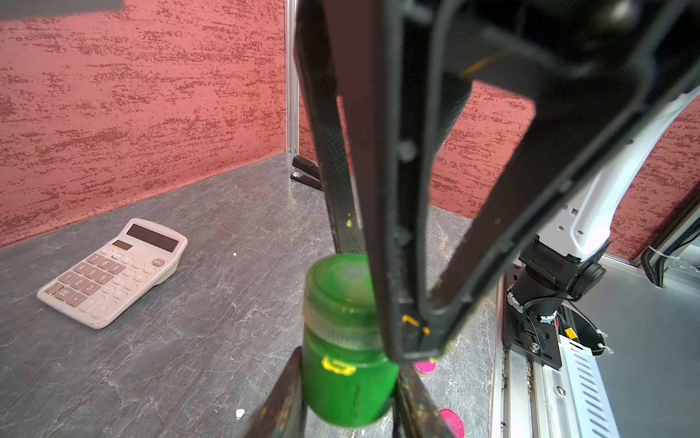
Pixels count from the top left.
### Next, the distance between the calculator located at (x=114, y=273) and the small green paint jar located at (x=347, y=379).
43.5 cm

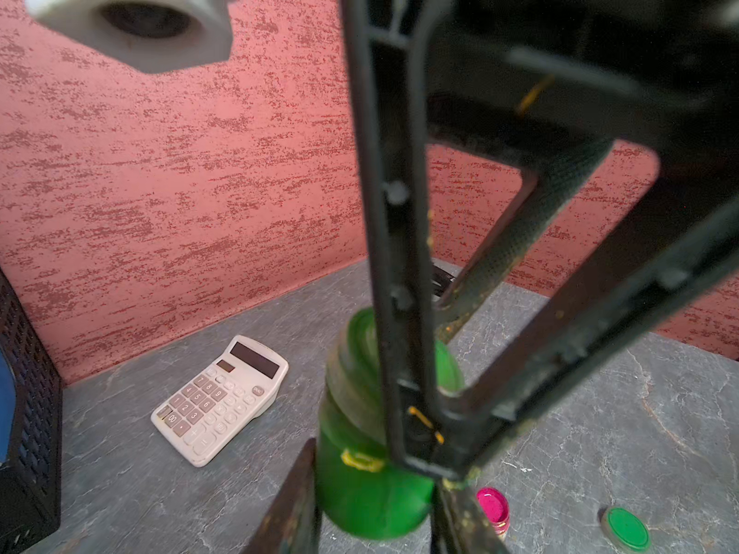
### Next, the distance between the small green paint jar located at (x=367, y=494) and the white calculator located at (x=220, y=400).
40.1 cm

